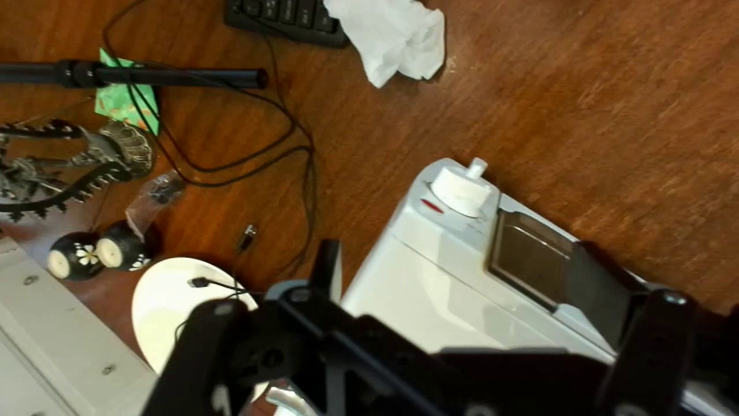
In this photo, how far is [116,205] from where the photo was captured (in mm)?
595

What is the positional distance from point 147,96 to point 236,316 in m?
0.494

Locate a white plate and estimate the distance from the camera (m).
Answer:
(172, 300), 0.583 m

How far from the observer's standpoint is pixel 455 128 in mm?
421

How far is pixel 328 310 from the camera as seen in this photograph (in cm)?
10.8

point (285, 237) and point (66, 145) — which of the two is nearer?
point (285, 237)

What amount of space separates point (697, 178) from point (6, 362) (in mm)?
1822

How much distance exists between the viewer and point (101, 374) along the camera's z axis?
4.931ft

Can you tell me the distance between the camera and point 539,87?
0.388 metres

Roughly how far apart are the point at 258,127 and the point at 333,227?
144 mm

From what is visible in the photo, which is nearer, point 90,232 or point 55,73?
point 55,73

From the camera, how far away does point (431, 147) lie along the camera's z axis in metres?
0.433

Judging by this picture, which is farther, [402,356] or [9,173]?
[9,173]

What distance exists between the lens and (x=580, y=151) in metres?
0.391

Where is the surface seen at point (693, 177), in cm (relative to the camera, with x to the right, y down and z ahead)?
(27.9, -2.8, 36.9)

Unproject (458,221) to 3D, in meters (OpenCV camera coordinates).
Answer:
(0.053, 0.007, 0.264)

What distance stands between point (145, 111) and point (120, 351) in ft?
4.687

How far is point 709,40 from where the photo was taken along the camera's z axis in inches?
13.42
